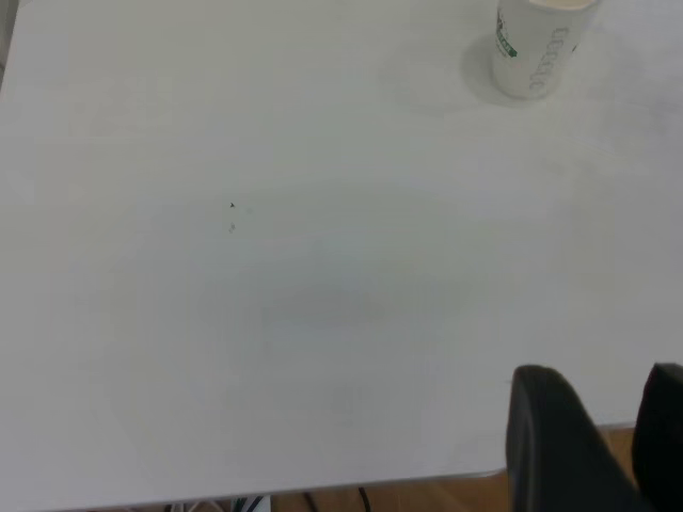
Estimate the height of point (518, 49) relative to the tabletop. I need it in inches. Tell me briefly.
It's 2.7in up.
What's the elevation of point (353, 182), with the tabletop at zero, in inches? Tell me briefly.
It's 0.0in up.
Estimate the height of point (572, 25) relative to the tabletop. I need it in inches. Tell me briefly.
It's 4.2in up.
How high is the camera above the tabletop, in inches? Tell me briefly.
It's 18.9in up.
